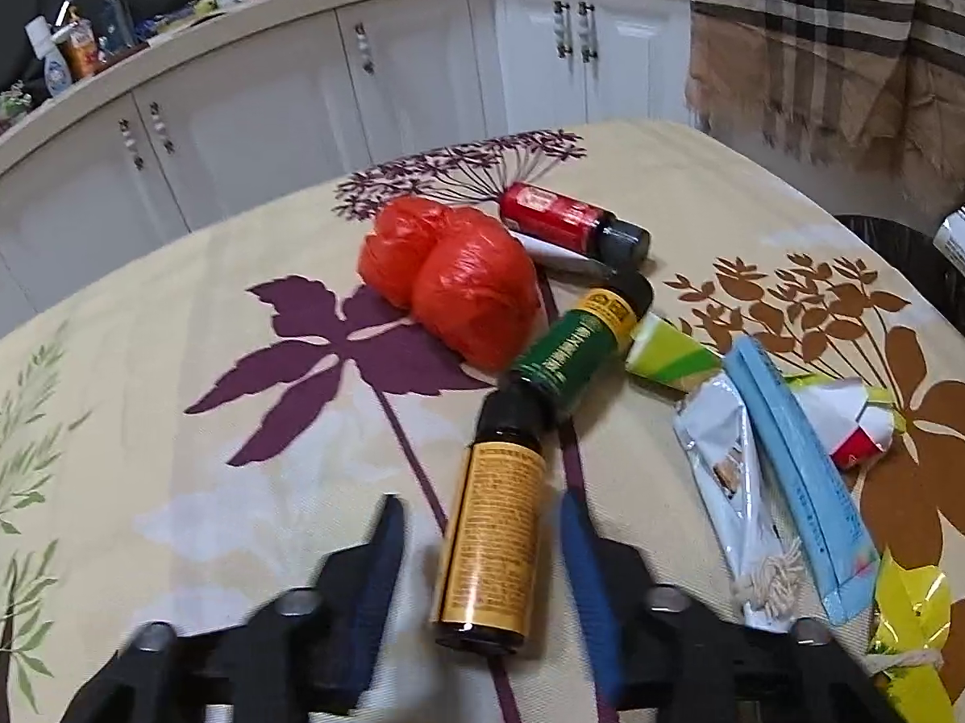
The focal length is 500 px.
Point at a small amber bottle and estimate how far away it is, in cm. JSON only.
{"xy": [489, 547], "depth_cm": 11.0}
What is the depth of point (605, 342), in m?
0.154
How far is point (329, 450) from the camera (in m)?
0.159
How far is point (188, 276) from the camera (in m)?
0.259
